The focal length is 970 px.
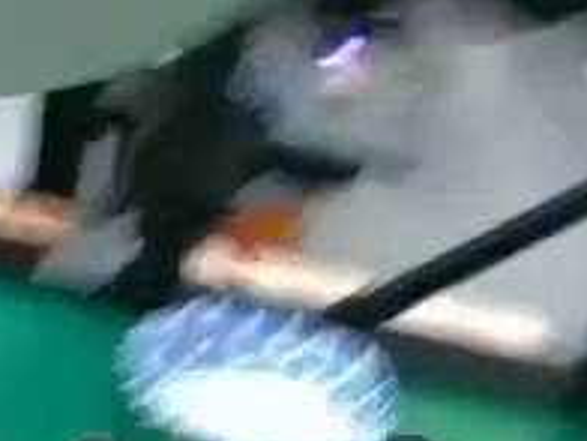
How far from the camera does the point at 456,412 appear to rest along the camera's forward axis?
76.9 centimetres

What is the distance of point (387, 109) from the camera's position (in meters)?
1.423

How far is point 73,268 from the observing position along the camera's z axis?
0.772 m

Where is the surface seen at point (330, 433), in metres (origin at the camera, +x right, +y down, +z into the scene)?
(0.024, 0.144, 0.655)

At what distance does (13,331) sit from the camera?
2.269ft

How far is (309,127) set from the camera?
1218 mm

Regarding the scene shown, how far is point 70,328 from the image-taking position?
720 millimetres

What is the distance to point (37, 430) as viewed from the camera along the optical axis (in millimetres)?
588

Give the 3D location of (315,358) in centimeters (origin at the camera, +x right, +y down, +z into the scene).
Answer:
(1.4, 10.1, 71.1)

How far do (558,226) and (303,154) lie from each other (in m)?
0.439

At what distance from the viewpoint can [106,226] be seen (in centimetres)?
85.2

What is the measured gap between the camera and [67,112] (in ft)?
3.711

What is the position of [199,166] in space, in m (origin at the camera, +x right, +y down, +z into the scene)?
(-0.069, -0.037, 0.692)
